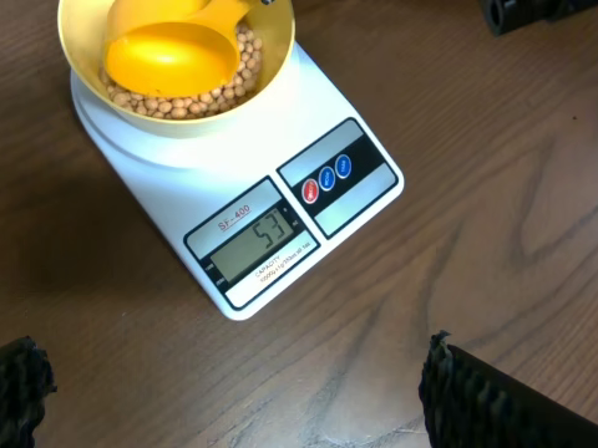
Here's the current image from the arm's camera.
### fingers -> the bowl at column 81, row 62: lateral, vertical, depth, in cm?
8.0 cm to the left, 5.7 cm up, 14.7 cm forward

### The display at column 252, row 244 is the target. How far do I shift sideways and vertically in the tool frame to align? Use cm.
0.7 cm to the right, 4.6 cm down

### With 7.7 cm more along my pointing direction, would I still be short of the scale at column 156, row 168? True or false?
True

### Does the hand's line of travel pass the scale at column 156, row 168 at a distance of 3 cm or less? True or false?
False

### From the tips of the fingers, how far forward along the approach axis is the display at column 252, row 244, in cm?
14.4 cm

